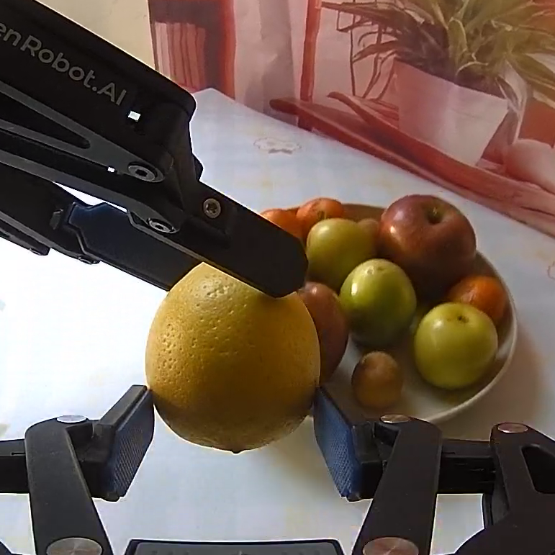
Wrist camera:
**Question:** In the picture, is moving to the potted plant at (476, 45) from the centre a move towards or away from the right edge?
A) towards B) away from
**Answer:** A

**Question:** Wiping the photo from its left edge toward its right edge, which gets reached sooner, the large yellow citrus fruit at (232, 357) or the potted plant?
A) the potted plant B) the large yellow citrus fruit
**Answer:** B

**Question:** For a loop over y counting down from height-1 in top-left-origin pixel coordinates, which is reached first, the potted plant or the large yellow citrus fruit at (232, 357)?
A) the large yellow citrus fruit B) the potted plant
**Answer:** A

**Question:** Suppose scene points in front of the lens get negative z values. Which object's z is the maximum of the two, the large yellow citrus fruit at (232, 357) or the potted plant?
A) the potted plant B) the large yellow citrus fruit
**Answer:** B

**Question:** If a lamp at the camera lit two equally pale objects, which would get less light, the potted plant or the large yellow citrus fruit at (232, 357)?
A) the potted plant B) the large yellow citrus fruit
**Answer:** A

